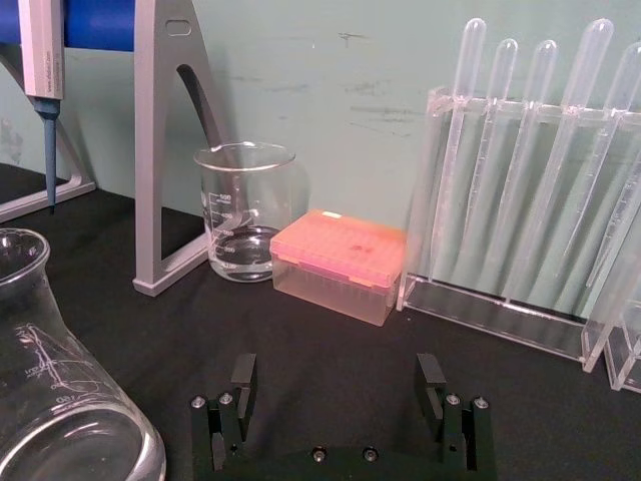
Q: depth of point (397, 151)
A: Maybe 0.367 metres.
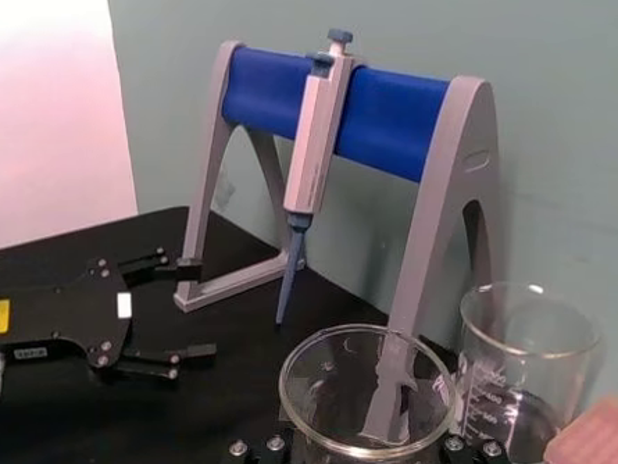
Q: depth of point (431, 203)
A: Maybe 0.348 metres.
